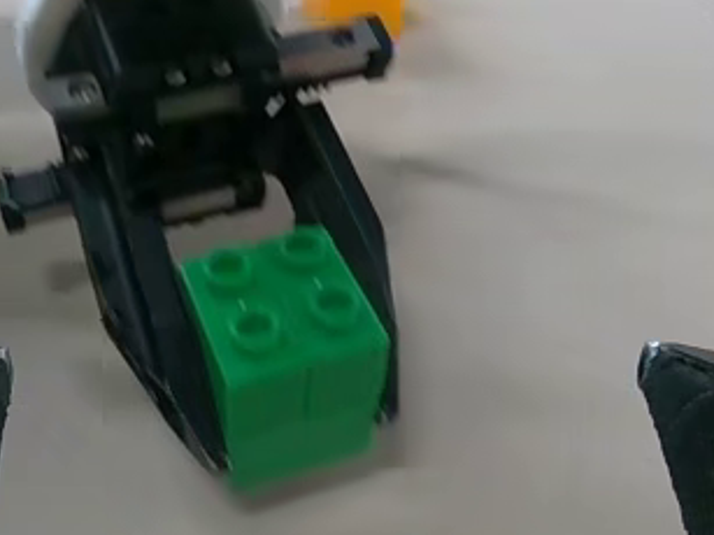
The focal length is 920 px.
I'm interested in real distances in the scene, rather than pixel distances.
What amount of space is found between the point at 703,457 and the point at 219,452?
0.098 m

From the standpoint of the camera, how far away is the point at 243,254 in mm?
170

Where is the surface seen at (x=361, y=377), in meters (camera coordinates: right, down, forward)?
(0.000, 0.020, 0.171)

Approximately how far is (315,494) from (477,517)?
3.4cm

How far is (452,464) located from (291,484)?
35mm

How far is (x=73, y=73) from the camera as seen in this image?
0.637 ft

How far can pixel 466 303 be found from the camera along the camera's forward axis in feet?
0.775

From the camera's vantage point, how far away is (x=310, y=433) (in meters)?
0.177

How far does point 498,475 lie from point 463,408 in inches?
0.72

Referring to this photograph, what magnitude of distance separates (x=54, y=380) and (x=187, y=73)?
3.10 inches

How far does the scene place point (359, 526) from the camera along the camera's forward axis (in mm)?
188

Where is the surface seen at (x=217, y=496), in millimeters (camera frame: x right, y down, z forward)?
(-29, 48, 190)

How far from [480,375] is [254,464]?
0.065 metres

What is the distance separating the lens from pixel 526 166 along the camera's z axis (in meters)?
0.278

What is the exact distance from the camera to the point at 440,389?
21.5 cm

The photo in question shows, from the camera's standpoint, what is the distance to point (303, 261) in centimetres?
17.1

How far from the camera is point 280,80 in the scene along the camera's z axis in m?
0.194

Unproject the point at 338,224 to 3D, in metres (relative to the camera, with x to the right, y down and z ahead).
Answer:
(-0.004, -0.009, 0.200)
